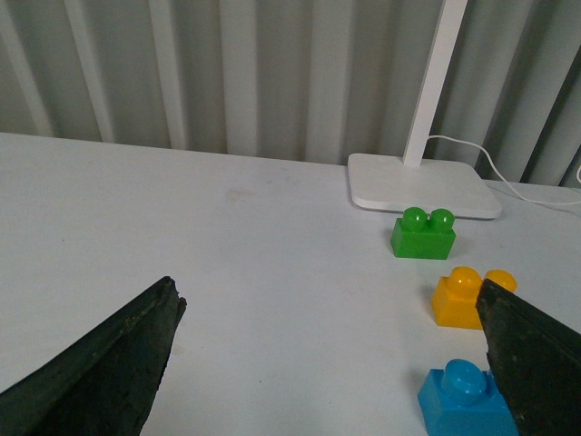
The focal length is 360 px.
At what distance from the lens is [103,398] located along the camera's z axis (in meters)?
0.067

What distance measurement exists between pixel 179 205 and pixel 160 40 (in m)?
0.298

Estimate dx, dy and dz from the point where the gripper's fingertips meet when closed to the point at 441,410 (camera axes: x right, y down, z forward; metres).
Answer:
(0.092, 0.103, 0.137)

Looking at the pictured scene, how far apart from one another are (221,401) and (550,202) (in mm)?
566

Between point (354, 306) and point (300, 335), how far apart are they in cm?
6.6

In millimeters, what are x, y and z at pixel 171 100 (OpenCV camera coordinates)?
(-213, -220, 646)

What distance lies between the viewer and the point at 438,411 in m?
0.244

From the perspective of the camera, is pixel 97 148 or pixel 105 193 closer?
pixel 105 193

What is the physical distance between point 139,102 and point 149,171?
194 mm

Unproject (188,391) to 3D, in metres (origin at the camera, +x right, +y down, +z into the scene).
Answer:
(-0.079, 0.130, 0.278)

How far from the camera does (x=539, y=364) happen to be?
0.077 m

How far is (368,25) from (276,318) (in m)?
0.477

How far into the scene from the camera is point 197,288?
372 mm

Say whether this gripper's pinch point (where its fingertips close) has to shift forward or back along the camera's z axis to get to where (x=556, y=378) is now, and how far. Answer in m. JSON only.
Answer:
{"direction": "back", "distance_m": 0.029}

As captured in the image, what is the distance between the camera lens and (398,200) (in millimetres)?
503

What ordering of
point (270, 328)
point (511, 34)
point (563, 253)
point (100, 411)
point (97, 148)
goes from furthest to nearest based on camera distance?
point (97, 148) > point (511, 34) > point (563, 253) > point (270, 328) > point (100, 411)

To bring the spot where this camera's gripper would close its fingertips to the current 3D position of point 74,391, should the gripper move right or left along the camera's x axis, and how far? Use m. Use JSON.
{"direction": "left", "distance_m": 0.046}

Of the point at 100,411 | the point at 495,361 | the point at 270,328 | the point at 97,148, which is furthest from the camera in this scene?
the point at 97,148

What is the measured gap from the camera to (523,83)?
578mm

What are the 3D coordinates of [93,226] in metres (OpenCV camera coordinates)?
(-0.246, 0.004, 0.452)

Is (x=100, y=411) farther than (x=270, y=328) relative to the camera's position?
No

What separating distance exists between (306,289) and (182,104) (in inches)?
17.39

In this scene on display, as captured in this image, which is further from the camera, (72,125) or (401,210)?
(72,125)

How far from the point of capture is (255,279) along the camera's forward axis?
1.269 feet

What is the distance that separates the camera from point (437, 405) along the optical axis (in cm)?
24.5

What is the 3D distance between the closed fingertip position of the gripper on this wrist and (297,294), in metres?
0.273

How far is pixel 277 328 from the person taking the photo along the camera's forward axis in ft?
1.094
